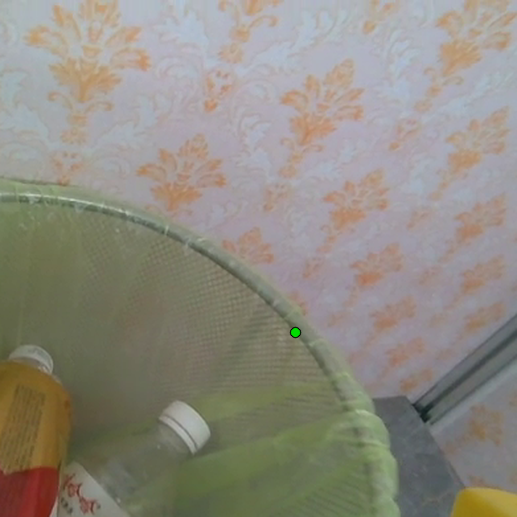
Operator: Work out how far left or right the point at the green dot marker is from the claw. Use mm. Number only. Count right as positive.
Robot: +54
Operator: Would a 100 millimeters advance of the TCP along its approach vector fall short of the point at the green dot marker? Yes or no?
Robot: Yes
